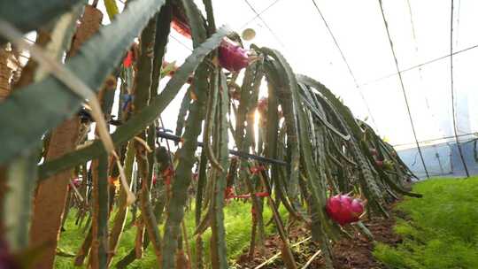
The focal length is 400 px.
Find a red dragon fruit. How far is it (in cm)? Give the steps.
Pixel: (344, 209)
Edge pixels: (326, 207), (363, 211)
Span in pixels = sqrt((363 - 326)^2 + (211 - 207)^2) = 37 px
Actual span: about 11.0 cm
Distance = focal length * actual span / span in pixels = 400 * 11.0 / 37 = 118.9 cm
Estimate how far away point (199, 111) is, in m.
0.94
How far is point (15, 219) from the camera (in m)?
0.39
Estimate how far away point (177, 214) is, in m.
0.83
